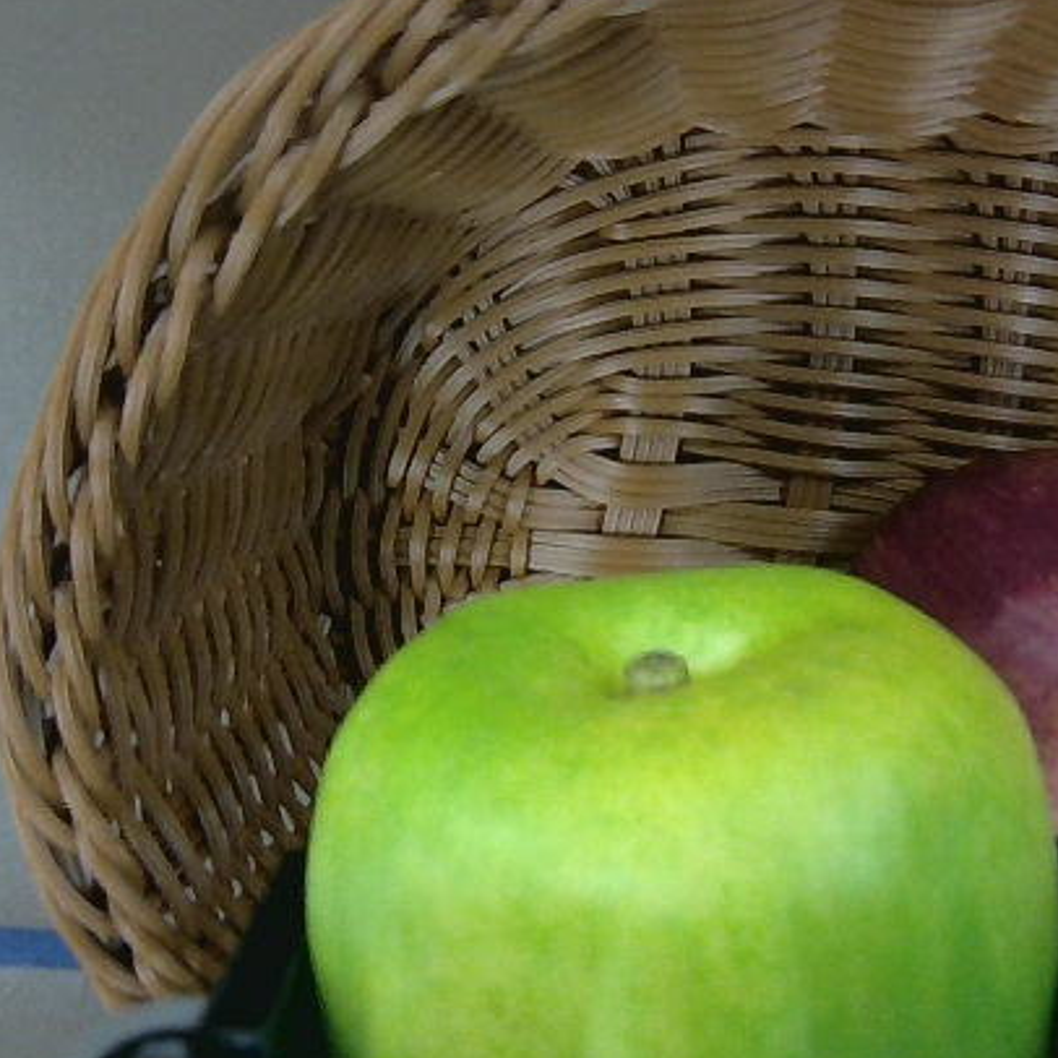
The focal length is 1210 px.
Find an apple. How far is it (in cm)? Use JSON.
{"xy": [702, 816], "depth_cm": 12.1}
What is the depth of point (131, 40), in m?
0.211
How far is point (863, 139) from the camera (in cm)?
20.8
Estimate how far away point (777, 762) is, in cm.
12.5
